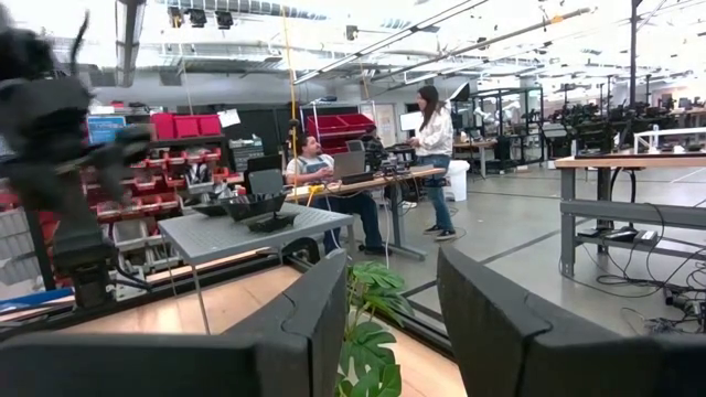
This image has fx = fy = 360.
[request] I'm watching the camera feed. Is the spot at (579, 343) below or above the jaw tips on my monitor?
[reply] below
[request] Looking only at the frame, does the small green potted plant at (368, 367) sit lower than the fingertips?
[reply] yes
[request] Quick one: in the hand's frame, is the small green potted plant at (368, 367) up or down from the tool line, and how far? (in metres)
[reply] down by 0.209
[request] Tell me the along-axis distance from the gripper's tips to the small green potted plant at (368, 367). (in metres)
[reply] 0.164
